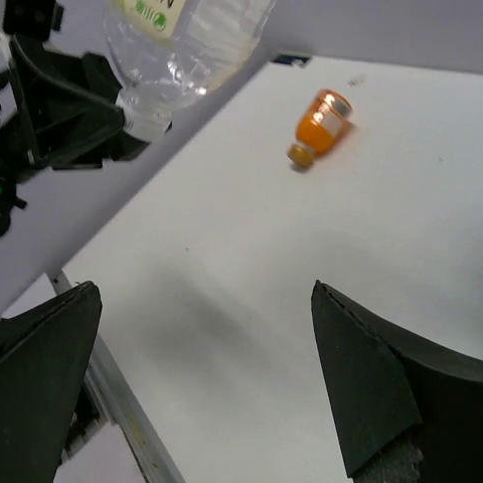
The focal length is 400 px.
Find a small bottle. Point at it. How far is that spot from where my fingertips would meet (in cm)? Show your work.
Where the fingertips would meet: pixel (206, 291), depth ≈ 14.9 cm
Small bottle: pixel (324, 123), depth ≈ 61.5 cm
Ahead = object depth - fingertip depth = 61.5 - 14.9 = 46.6 cm
Right of the fingertips ≈ 16.5 cm
Down from the fingertips ≈ -21.1 cm
Total distance = √(ahead² + right² + down²) = √(46.6² + 16.5² + (-21.1)²) = 53.7 cm
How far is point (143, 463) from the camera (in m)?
0.49
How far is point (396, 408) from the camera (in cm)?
7.8
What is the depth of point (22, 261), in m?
0.82
